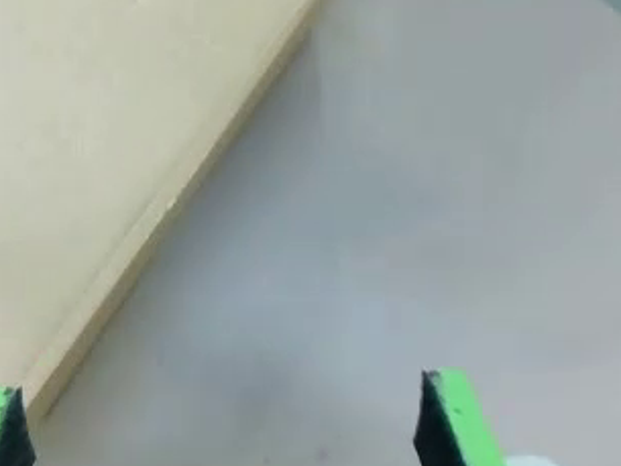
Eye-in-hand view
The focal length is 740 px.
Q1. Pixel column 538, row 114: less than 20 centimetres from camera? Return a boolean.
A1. false

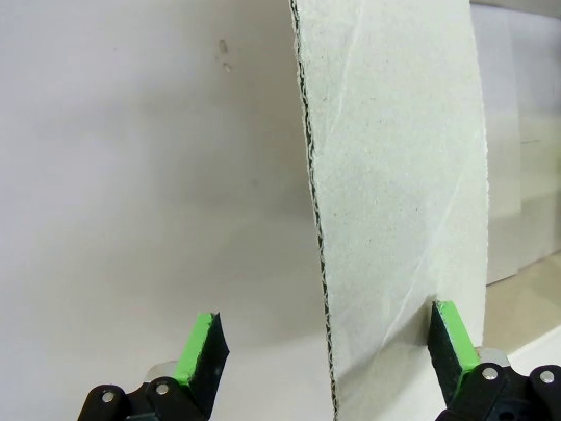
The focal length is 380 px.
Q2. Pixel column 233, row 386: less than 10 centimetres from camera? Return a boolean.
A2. false

